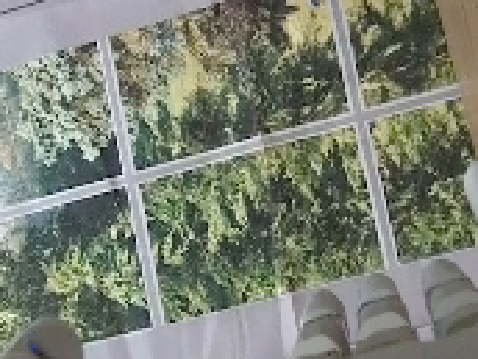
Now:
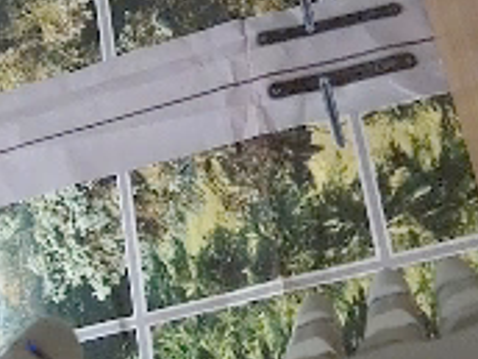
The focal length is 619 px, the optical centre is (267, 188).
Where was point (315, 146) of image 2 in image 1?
[291, 6]
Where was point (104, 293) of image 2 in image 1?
[93, 155]
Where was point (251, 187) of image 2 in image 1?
[229, 49]
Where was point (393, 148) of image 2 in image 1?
[365, 7]
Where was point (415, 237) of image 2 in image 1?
[386, 93]
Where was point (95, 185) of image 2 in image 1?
[78, 51]
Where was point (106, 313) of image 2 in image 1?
[96, 173]
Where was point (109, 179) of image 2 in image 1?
[91, 45]
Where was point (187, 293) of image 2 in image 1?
[173, 152]
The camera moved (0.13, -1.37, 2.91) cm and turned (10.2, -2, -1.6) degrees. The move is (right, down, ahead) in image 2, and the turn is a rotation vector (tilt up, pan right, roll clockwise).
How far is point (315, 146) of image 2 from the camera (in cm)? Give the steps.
In image 1: (291, 6)
Lens distortion: small, but non-square pixels can throw off triangulation
Depth by eye ≈ 50.9 cm
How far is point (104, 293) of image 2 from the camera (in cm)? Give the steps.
In image 1: (93, 155)
Lens distortion: small, but non-square pixels can throw off triangulation
Depth by eye ≈ 50.7 cm
